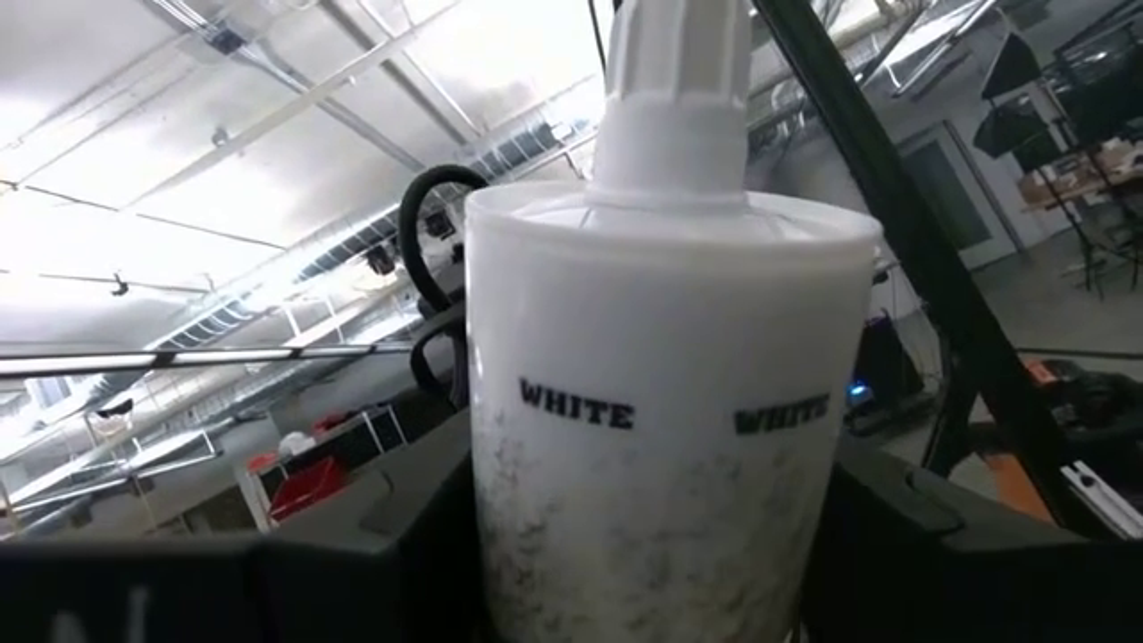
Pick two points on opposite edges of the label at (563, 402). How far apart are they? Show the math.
True size ≈ 1.3 cm
Endpoints: (521, 392), (635, 421)
Apparent size = √((635 − 521)² + (421 − 392)²) = 118 px
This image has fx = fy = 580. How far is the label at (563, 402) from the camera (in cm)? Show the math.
Depth = focal length × true size ÷ apparent size = 580 × 1.3 ÷ 118 = 6.4 cm
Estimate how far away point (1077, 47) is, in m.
3.823
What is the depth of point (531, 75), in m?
4.096
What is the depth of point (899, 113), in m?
4.774
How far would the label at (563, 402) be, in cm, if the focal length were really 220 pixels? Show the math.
Depth = focal length × true size ÷ apparent size = 220 × 1.3 ÷ 118 = 2.4 cm
